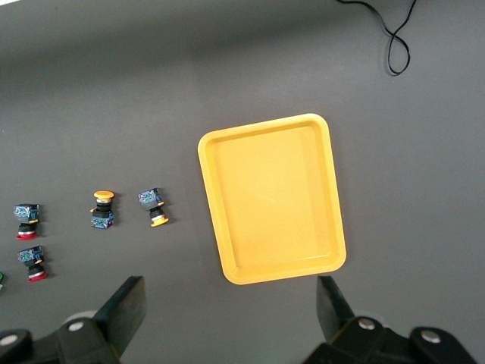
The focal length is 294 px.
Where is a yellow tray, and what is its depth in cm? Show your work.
Position in the image: (272, 197)
Endpoints: (260, 123), (286, 278)
Size in pixels = √((286 − 260)² + (278 − 123)²) = 157 px
Real size ≈ 33.6 cm
Distance = focal length × real size / size in pixels = 294 × 33.6 / 157 = 62.9 cm
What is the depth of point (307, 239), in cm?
64.0
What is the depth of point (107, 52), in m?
0.61
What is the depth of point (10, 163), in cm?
66.4
